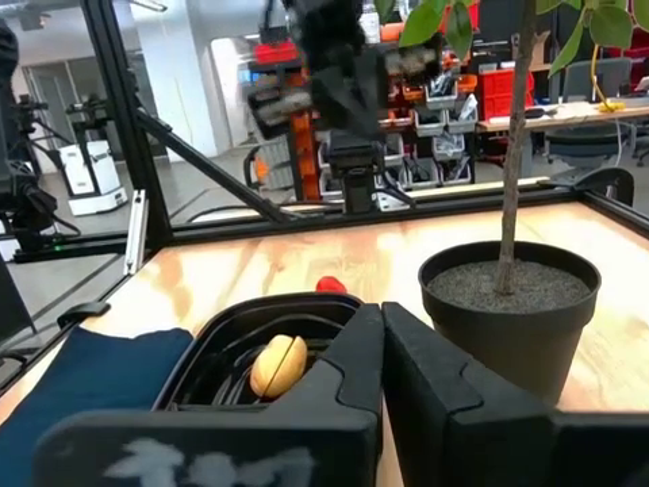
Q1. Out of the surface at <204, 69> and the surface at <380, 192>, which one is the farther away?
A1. surface at <204, 69>

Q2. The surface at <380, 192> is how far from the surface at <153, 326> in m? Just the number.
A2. 0.430

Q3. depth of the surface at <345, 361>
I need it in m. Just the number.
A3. 0.072

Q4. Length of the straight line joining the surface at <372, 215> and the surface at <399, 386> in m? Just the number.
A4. 0.649

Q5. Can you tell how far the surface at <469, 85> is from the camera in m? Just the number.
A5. 2.121

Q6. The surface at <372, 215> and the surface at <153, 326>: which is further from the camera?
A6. surface at <372, 215>

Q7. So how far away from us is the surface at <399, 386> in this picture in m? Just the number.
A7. 0.083

